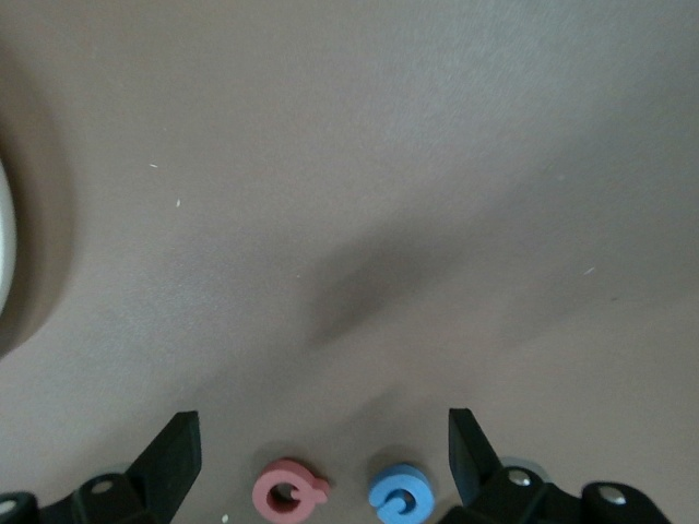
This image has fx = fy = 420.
[request] Find the depth of the blue letter seen at (x=401, y=495). Answer in centimetres. Roughly is fine. Format: JSON
[reply] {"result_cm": 22}
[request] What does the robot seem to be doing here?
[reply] Probably picking up small curved pieces
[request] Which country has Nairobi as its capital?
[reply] Kenya
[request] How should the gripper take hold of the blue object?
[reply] Gently, by its outer sides
[request] Estimate how far the red letter seen at (x=289, y=492) lies from the blue letter seen at (x=401, y=495) in the physical scene. Answer in centimetres. Roughly is fine. Format: JSON
[reply] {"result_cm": 6}
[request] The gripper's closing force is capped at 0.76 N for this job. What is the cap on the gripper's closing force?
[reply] 0.76 N
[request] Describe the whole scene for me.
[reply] A plain, greyish-beige surface fills most of the view, with soft shadows and a few tiny pale specks on it. Near the bottom, a pink and a blue curved piece, which look like letters or numbers, sit between two black gripper fingers. The curved edge of something white shows at the left side.
[request] Say the depth of the red letter seen at (x=289, y=492). Answer in centimetres. Roughly is fine. Format: JSON
[reply] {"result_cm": 22}
